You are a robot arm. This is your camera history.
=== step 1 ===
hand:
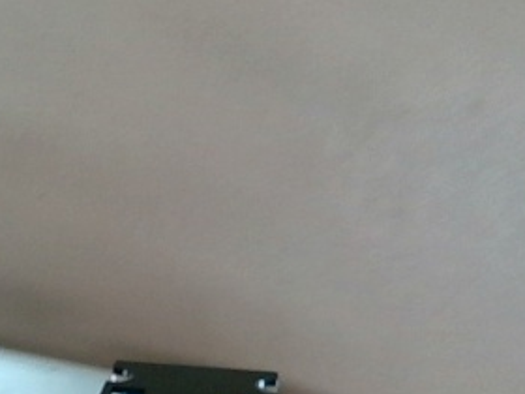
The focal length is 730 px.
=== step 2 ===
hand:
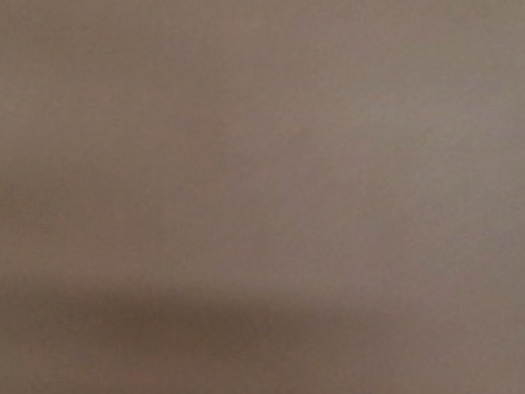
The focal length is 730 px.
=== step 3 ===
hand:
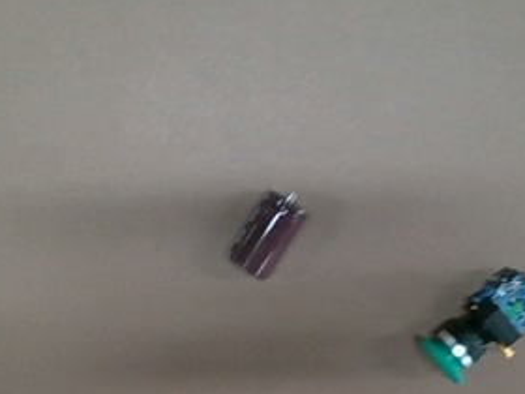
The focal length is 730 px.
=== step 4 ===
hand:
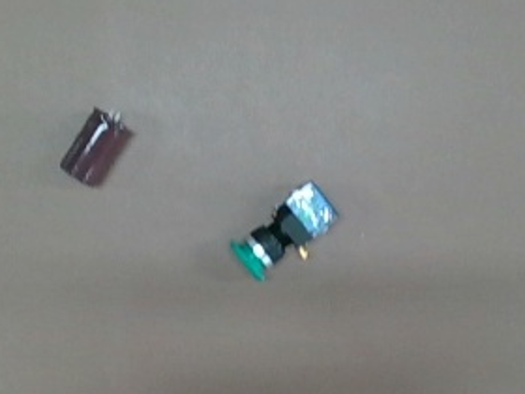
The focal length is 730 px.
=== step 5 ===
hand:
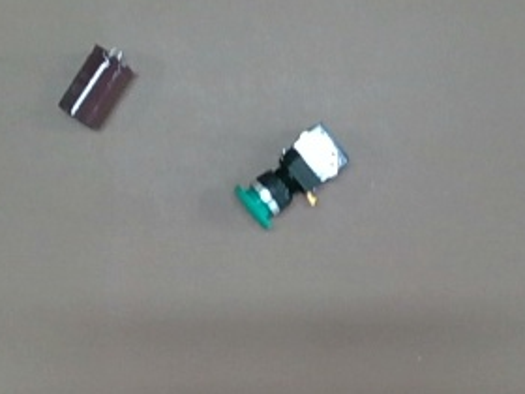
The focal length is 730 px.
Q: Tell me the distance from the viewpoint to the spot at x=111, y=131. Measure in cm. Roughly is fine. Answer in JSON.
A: {"estimate_cm": 54}
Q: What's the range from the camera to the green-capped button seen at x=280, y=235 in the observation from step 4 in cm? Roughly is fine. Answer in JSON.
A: {"estimate_cm": 54}
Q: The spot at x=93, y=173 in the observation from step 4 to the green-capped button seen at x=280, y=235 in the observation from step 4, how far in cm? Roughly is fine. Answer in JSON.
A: {"estimate_cm": 14}
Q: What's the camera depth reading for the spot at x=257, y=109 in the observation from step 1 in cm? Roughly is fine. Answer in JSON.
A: {"estimate_cm": 39}
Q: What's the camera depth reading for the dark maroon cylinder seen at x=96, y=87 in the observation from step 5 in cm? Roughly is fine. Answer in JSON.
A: {"estimate_cm": 52}
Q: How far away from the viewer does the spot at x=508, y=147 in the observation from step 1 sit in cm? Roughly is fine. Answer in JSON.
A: {"estimate_cm": 39}
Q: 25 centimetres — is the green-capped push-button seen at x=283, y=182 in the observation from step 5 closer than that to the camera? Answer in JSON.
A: {"estimate": false}
